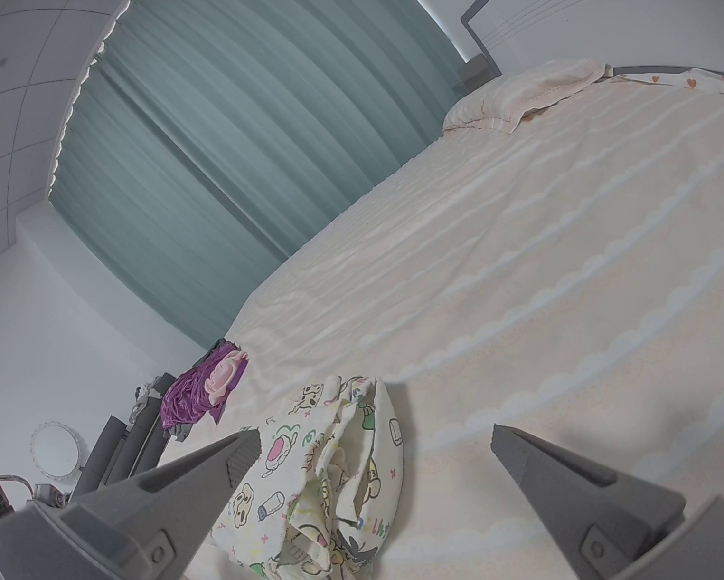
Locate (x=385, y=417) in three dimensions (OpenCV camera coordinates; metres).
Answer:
(0.019, 0.102, 0.181)

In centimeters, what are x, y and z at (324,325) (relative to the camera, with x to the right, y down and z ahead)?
(-6.7, 6.4, 43.7)

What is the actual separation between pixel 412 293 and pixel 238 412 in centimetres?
42.9

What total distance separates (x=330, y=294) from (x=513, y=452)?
0.486m

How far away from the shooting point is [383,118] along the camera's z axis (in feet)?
4.348

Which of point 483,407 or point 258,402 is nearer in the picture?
point 483,407

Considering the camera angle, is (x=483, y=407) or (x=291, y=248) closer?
(x=483, y=407)

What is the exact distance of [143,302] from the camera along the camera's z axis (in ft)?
6.656

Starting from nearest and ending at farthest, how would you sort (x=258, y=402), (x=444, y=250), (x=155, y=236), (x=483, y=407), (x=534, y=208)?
(x=483, y=407) < (x=534, y=208) < (x=444, y=250) < (x=258, y=402) < (x=155, y=236)

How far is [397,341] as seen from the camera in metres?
0.277

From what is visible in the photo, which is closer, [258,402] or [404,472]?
[404,472]

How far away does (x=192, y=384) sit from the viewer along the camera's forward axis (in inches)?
27.10

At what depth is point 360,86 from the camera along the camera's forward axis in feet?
4.024

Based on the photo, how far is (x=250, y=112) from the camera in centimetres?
128.2

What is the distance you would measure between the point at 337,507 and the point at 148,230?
247.2cm

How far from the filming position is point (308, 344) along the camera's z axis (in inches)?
16.89

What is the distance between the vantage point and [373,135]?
1.382m

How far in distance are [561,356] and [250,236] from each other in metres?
1.932

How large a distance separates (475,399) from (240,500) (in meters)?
0.257

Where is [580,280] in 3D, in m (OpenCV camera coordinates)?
(0.185, -0.012, 0.165)

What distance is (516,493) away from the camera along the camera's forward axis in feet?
0.327

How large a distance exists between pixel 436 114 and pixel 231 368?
5.517ft

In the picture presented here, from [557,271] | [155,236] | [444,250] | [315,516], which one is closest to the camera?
[315,516]
